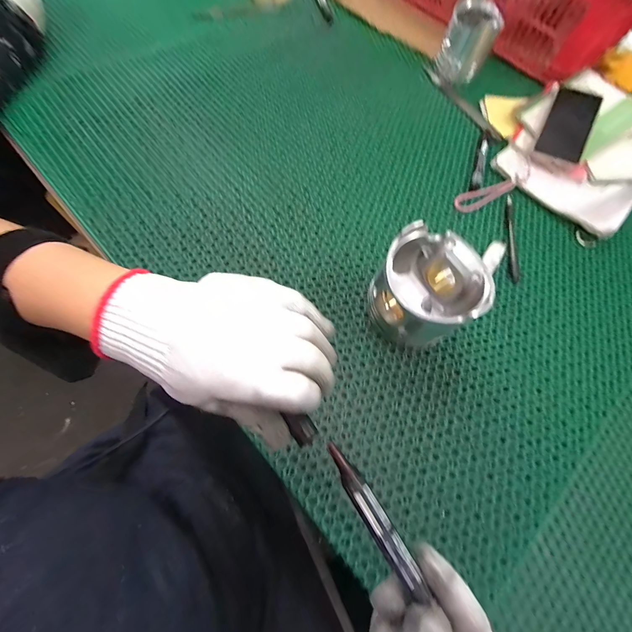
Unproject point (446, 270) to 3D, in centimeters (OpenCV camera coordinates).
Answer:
(15.7, -5.5, 35.3)

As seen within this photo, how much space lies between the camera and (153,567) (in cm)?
21.2

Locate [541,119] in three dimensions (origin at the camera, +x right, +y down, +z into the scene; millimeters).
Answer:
(387, -336, 500)

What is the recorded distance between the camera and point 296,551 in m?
0.428

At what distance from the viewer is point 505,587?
28.2cm

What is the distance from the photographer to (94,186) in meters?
0.414

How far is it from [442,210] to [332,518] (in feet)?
1.431

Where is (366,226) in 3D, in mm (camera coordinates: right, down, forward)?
(74, -132, 432)

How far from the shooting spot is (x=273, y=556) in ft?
1.377

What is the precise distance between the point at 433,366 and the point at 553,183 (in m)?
0.393

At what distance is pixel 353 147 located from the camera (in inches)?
19.03

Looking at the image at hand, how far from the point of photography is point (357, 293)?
0.385 m

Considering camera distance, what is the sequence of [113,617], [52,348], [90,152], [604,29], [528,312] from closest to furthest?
[113,617], [52,348], [528,312], [90,152], [604,29]

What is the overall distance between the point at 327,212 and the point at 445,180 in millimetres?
209

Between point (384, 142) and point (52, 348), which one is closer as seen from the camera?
point (52, 348)

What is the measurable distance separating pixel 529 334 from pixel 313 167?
392mm

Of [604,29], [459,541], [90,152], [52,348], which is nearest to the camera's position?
[52,348]

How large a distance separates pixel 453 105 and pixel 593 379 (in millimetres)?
506

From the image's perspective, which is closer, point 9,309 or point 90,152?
point 9,309

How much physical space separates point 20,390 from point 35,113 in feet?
2.479

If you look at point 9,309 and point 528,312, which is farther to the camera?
point 528,312

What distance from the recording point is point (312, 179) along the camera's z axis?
45.2 cm

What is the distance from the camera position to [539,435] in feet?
1.102
